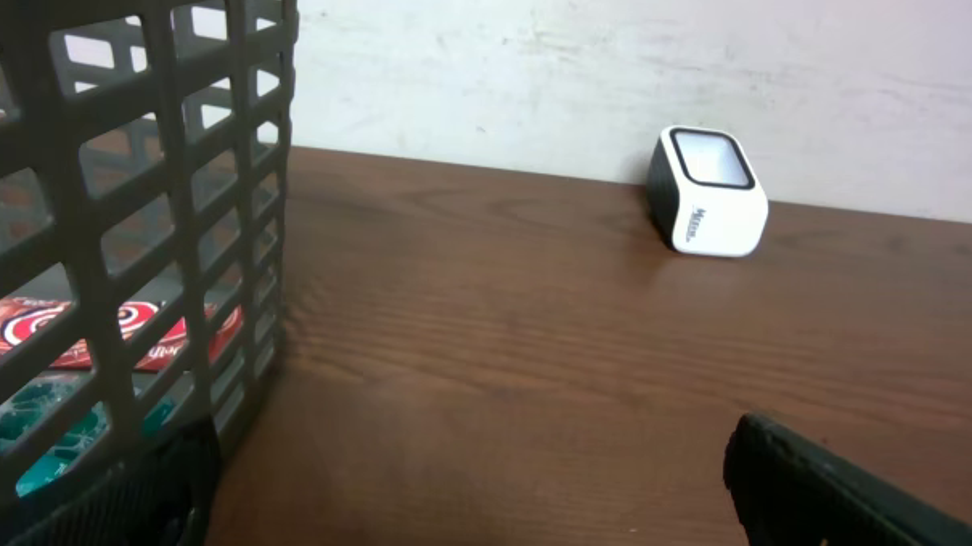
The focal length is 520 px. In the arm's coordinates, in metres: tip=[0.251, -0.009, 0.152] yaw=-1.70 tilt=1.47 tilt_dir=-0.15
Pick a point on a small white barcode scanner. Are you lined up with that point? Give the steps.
Small white barcode scanner: pixel (707, 198)
Where the gripper would land if lowered vertically: below the picture
Error right in the picture ~ 0.230 m
Error up in the picture ~ 0.365 m
Picture right, in the arm's axes = (cos(yaw), sin(yaw)) = (cos(-1.70), sin(-1.70)) = (-0.129, -0.992)
Picture up, in the arm's axes = (-sin(yaw), cos(yaw)) = (0.992, -0.129)
Move = error right * picture right + error up * picture up = 0.230 * (-0.129, -0.992) + 0.365 * (0.992, -0.129) = (0.332, -0.275) m
New position = tip + move = (0.251, -0.009) + (0.332, -0.275) = (0.583, -0.284) m
Distance to move = sqrt(0.332**2 + (-0.275)**2) = 0.431 m
Lined up (within 0.02 m)? 0.431 >= 0.02, so no
